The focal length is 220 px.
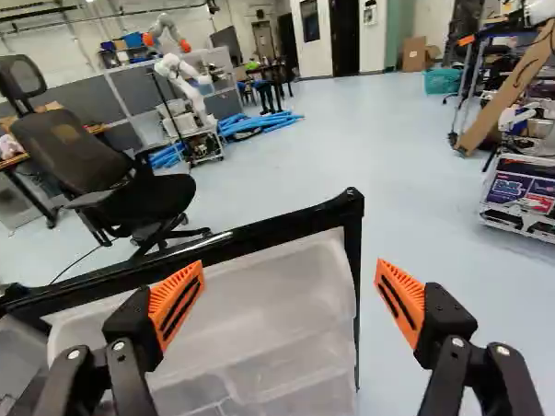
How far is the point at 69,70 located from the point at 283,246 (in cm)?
779.7

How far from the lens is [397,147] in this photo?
87.52 inches

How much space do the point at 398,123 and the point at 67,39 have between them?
7364 millimetres

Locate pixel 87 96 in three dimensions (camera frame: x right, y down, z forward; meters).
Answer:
(-2.227, -1.312, 2.708)

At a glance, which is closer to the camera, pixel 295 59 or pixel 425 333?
pixel 425 333

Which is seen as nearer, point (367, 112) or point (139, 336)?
point (139, 336)

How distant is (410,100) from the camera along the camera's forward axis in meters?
3.50

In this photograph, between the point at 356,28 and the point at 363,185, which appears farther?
the point at 356,28

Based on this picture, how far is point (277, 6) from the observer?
7.34m

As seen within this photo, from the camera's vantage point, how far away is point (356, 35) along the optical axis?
5.98 m

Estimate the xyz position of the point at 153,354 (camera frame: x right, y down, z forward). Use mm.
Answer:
(-67, 79, 117)

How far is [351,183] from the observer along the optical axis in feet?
6.05

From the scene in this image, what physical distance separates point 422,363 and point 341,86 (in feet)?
21.87

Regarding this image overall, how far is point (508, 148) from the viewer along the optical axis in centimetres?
97.8

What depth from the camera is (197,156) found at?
3.01 meters

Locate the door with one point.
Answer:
(271, 287)

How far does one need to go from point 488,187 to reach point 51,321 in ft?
5.21

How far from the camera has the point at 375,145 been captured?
7.789ft
